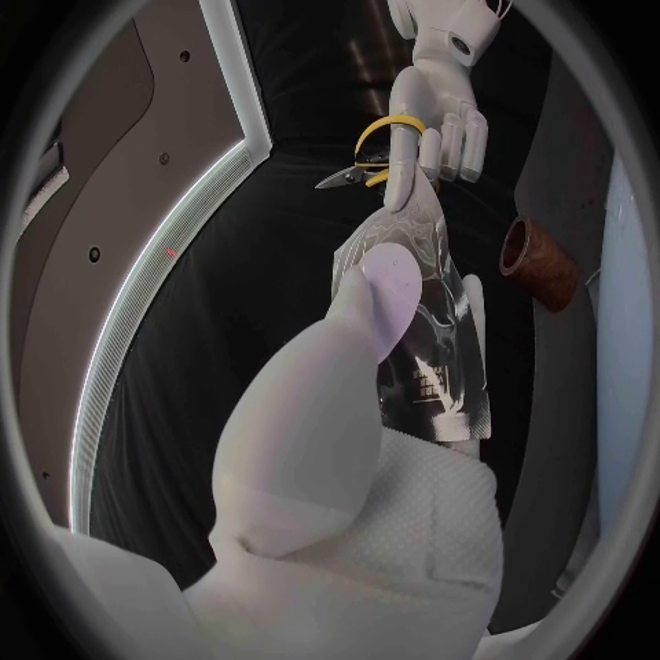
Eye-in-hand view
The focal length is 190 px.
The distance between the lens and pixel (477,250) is 63.9 centimetres.
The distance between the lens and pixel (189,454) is 55.0 centimetres.
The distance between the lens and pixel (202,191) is 96.8 centimetres.
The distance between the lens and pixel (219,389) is 62.5 centimetres.
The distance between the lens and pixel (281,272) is 76.3 centimetres.
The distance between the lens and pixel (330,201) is 87.9 centimetres.
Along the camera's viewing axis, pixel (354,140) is 97.4 centimetres out.
